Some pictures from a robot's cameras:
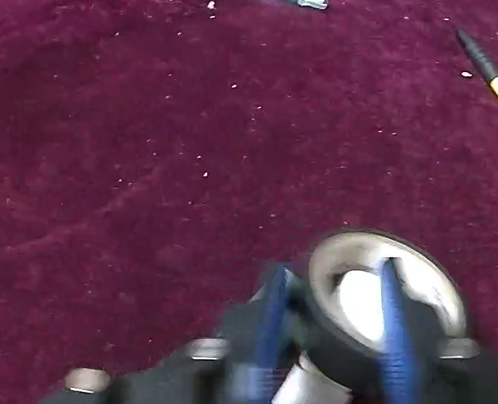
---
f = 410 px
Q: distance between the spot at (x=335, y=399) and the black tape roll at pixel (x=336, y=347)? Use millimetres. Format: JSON {"estimate_mm": 22}
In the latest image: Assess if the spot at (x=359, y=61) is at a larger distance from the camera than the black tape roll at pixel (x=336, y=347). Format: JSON {"estimate": true}
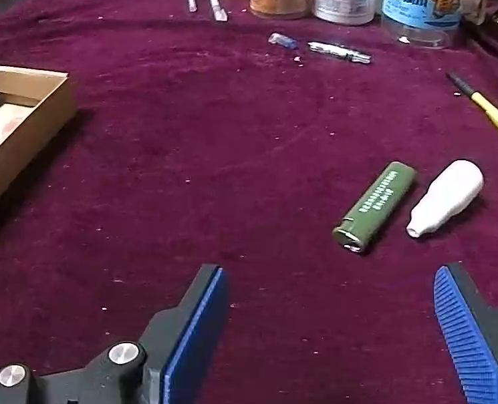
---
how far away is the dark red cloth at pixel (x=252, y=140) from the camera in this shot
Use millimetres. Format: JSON {"estimate_mm": 303}
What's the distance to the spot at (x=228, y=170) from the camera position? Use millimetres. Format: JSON {"estimate_mm": 279}
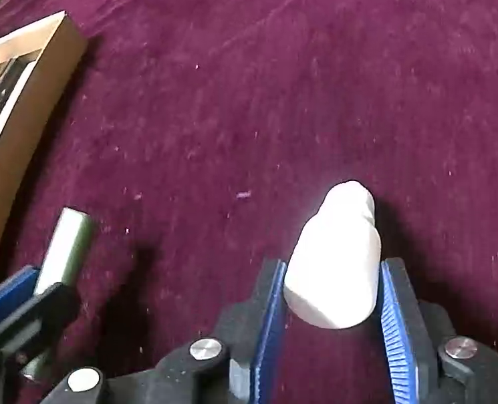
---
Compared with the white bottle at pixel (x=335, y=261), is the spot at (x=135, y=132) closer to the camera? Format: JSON {"estimate": false}
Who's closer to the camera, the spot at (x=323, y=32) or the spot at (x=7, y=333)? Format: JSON {"estimate": "spot at (x=7, y=333)"}
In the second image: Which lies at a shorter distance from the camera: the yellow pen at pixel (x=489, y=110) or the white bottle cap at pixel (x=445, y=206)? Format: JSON {"estimate": "white bottle cap"}
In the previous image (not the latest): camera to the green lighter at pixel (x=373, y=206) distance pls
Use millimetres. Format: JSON {"estimate_mm": 236}
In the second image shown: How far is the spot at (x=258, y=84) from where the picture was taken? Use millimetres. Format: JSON {"estimate_mm": 362}
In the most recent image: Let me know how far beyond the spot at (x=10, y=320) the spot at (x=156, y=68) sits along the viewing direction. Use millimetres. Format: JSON {"estimate_mm": 122}
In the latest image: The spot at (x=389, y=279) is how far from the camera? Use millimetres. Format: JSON {"estimate_mm": 102}
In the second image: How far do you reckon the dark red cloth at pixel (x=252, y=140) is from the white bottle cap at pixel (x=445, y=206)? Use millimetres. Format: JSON {"estimate_mm": 147}
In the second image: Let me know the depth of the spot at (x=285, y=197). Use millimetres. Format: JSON {"estimate_mm": 260}
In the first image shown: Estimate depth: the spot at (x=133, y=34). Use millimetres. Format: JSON {"estimate_mm": 238}
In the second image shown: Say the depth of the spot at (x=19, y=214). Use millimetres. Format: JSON {"estimate_mm": 252}
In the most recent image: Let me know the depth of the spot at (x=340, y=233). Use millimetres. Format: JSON {"estimate_mm": 114}
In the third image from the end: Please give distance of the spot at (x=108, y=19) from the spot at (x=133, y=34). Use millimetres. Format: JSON {"estimate_mm": 33}
